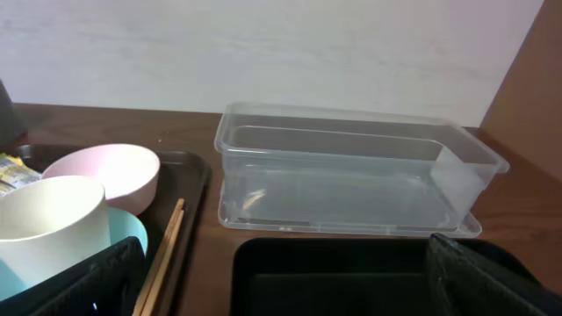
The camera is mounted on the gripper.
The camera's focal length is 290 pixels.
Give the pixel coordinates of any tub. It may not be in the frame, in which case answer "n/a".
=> (x=342, y=175)
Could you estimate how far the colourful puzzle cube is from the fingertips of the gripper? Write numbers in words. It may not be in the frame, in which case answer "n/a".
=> n/a
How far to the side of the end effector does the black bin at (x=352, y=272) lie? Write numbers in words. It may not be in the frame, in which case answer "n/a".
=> seven centimetres to the right
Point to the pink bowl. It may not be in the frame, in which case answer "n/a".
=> (x=115, y=171)
